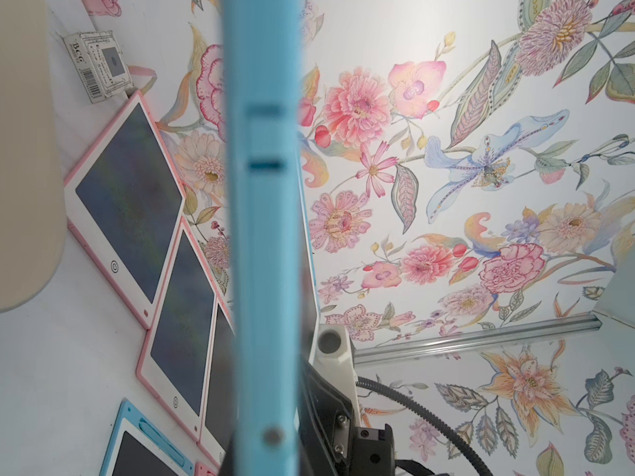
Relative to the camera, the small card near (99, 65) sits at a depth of 0.339m.
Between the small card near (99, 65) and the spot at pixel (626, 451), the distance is 1.206m.
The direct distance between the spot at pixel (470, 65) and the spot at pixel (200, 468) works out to 0.691m.
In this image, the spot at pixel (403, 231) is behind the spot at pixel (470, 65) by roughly 0.196m.
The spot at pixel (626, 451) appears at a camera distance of 0.828m.
